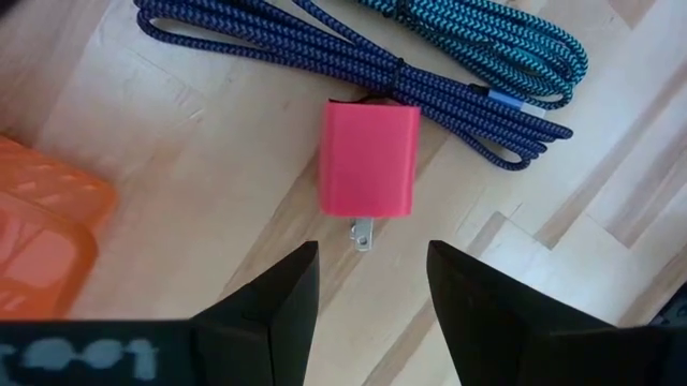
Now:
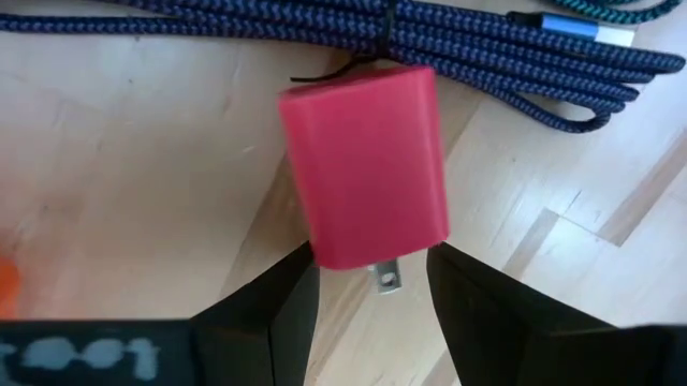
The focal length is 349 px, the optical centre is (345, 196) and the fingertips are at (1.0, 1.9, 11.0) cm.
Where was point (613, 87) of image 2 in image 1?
[532, 141]
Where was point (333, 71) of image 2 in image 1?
[356, 99]
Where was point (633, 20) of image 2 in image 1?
[544, 106]
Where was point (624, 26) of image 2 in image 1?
[539, 107]
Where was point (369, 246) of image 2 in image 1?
[356, 206]
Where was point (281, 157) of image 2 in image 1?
[313, 148]
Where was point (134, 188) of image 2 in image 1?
[214, 152]
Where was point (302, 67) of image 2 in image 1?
[337, 94]
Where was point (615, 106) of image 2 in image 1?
[533, 155]
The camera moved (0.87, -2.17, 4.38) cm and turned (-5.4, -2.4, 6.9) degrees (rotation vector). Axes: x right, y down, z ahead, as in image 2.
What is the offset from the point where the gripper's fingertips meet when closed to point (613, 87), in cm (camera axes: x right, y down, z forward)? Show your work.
Match in image 1: (532, 141)
Lens distortion: small
Corrected for the turn = (532, 141) rotated by (5.4, 2.4, -6.9) degrees = (545, 81)
Parallax in x = 545 - 613 = -68 px
Pixels from centre = 545 - 345 = 200 px
Depth = (focal length * move right - pixels from centre * move ahead) / parallax = (349 * 0.87 - 200 * 4.38) / (-68) = (303.63 - 876) / (-68) = -572.37 / (-68) = 8.4 cm
Right of the camera = (x - centre x) * depth / focal length = (613 - 345) * 8.4 / 349 = 6.5 cm
Down from the camera = (y - centre y) * depth / focal length = (87 - 196) * 8.4 / 349 = -2.6 cm
From the fingertips = (right, down, depth) - fingertips = (6.5, -2.6, 8.4) - (1.0, 1.9, 11.0) = (5.5, -4.5, -2.6) cm
Would closing now pinch that exact spot? no
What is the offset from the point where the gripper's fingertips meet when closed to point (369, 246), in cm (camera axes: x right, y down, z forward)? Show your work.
Match in image 1: (356, 206)
Lens distortion: small
Corrected for the turn = (356, 206) rotated by (5.4, 2.4, -6.9) degrees = (370, 171)
Parallax in y = 171 - 246 = -75 px
Pixels from centre = 171 - 196 = -25 px
Depth = (focal length * move down - pixels from centre * move ahead) / parallax = (349 * (-2.17) - (-25) * 4.38) / (-75) = (-757.33 - (-109.5)) / (-75) = -647.83 / (-75) = 8.6 cm
Right of the camera = (x - centre x) * depth / focal length = (369 - 345) * 8.6 / 349 = 0.6 cm
Down from the camera = (y - centre y) * depth / focal length = (246 - 196) * 8.6 / 349 = 1.2 cm
From the fingertips = (right, down, depth) - fingertips = (0.6, 1.2, 8.6) - (1.0, 1.9, 11.0) = (-0.4, -0.7, -2.4) cm
Would closing now pinch that exact spot? maybe
